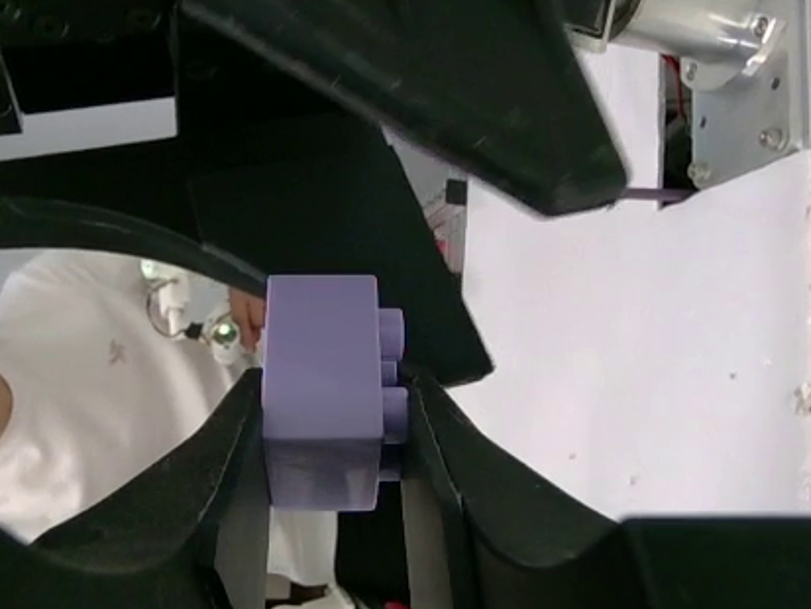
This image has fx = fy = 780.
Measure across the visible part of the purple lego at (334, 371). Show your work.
Actual size ≈ 4.1 cm
Endpoints: (334, 276), (334, 509)
Size in pixels = 509 − 276 = 233 px
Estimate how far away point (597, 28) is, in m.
0.398
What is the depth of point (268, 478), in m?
0.110
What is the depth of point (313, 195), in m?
0.177
